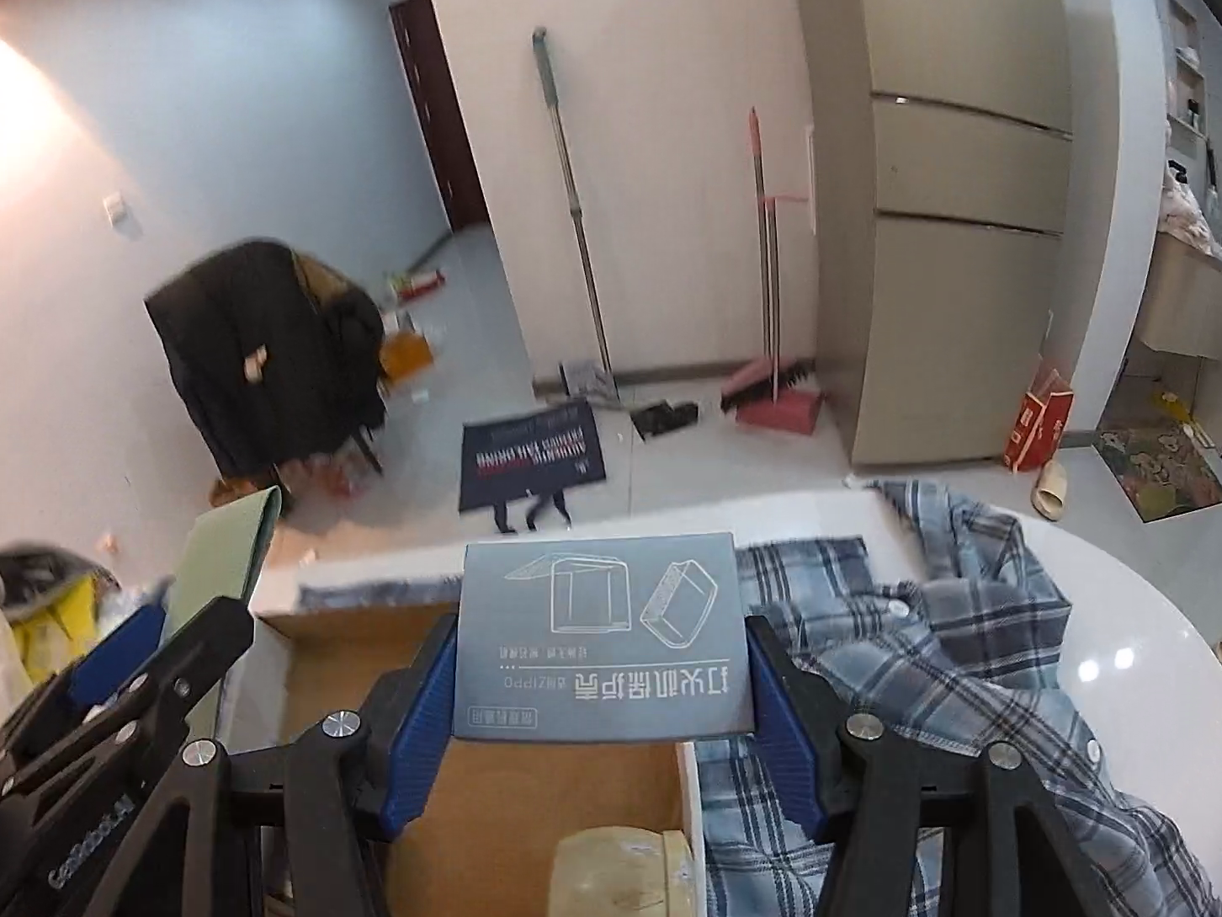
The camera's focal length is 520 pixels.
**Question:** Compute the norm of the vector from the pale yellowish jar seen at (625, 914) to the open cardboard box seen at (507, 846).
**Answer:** 9.5 centimetres

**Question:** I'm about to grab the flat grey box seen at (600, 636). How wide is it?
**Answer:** 6.1 centimetres

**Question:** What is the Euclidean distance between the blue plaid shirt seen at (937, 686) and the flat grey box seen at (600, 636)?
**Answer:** 18.3 centimetres

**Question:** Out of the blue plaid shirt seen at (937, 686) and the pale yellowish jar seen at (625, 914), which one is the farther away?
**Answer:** The blue plaid shirt

